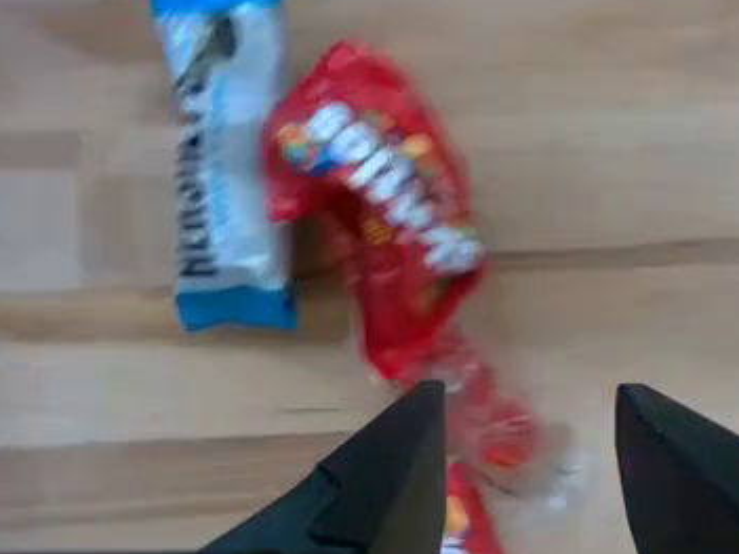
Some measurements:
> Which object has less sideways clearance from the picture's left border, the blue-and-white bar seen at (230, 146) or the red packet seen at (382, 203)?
The blue-and-white bar.
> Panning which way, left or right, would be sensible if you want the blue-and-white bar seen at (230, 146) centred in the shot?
Left.
